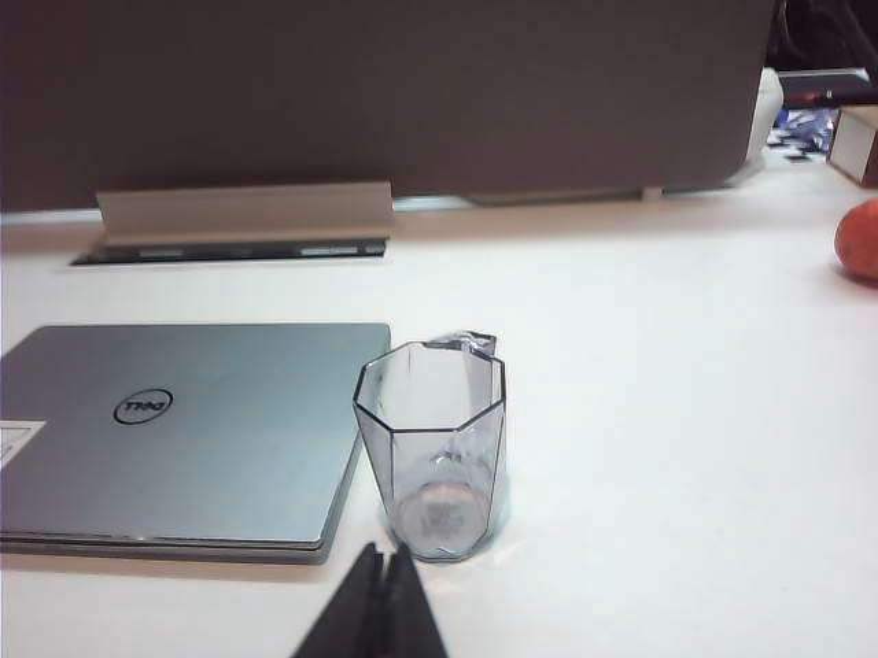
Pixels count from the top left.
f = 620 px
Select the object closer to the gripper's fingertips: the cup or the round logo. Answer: the cup
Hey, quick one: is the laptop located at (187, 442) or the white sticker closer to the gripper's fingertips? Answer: the laptop
